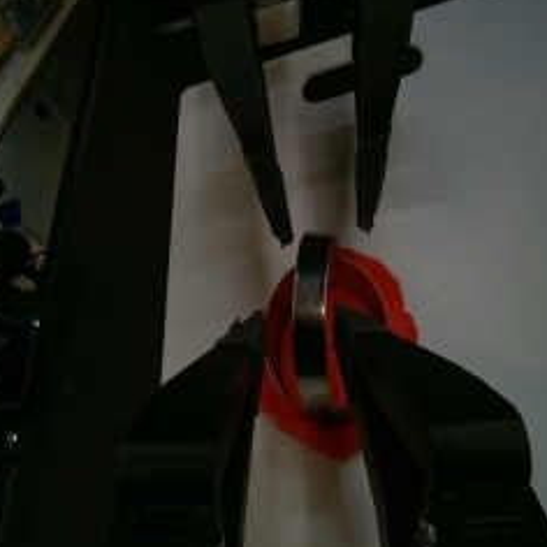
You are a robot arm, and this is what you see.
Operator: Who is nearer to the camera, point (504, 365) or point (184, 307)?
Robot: Point (504, 365).
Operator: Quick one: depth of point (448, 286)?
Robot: Approximately 0.183 meters.
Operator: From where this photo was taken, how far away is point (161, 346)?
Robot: Approximately 0.216 meters.
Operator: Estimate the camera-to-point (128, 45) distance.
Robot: Approximately 0.339 meters.
